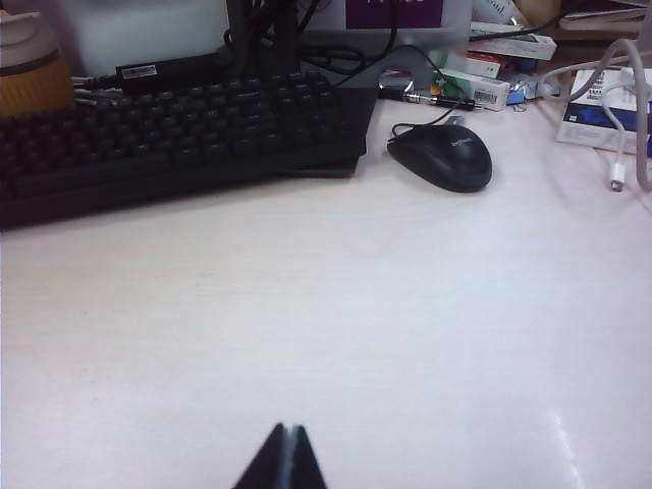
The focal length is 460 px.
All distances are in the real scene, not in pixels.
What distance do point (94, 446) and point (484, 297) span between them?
0.232m

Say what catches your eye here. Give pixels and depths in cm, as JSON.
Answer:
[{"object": "black computer mouse", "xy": [440, 157], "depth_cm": 38.9}, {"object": "wide pale whitish-beige desk", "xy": [336, 317], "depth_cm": 28.6}, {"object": "black keyboard", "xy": [174, 133], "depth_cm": 40.4}]

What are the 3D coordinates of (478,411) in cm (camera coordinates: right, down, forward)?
(7.2, 8.3, 23.2)

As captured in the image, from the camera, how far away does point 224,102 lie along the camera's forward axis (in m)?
0.441

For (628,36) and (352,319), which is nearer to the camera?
(352,319)

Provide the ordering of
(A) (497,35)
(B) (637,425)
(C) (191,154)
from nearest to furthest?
(B) (637,425), (C) (191,154), (A) (497,35)

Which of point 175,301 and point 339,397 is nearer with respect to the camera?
point 339,397

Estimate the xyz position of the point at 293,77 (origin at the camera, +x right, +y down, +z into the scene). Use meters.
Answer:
(-0.041, -0.170, 0.469)

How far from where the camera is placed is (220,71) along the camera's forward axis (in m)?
0.540

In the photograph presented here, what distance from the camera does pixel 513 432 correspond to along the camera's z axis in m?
0.222

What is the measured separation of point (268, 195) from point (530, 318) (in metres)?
0.233

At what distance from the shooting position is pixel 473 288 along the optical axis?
30.1 centimetres

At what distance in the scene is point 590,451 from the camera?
0.213 m

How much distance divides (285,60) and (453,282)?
0.329m

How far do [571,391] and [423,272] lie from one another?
0.114 metres

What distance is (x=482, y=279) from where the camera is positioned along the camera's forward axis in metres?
0.308

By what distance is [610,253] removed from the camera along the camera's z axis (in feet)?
1.064

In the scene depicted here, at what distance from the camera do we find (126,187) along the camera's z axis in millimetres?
375
